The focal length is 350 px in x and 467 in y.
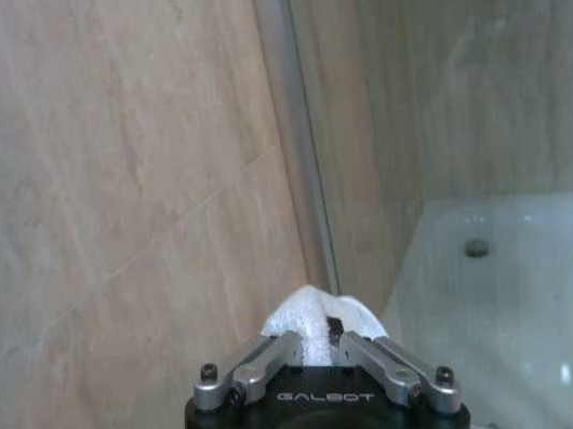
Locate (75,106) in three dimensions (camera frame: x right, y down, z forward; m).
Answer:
(-0.167, -0.064, 0.284)

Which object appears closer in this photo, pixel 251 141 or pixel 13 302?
pixel 13 302

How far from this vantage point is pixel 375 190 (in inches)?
20.49

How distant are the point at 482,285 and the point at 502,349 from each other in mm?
73

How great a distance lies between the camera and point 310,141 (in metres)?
0.48

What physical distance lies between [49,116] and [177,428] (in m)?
0.24

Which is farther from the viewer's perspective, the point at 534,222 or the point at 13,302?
the point at 534,222

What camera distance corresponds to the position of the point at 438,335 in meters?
0.52

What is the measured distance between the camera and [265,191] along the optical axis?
0.47m

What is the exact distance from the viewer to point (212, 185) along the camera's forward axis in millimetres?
395

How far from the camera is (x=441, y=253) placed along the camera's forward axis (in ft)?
1.63

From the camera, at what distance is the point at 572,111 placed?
360 mm

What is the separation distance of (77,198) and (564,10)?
1.606ft

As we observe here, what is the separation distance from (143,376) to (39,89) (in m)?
0.20

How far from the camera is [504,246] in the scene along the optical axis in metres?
0.44

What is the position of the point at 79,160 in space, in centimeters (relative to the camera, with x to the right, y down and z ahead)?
(-16.5, -3.2, 28.6)

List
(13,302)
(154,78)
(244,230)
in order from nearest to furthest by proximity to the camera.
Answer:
(13,302) → (154,78) → (244,230)

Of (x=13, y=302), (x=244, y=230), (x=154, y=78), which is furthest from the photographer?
(x=244, y=230)

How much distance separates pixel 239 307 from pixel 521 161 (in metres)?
0.36

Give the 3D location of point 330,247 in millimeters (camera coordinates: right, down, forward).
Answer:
(66, 38, 524)

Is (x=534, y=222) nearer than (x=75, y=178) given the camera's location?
No

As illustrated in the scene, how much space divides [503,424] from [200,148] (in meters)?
0.51

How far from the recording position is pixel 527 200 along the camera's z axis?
41.0 cm
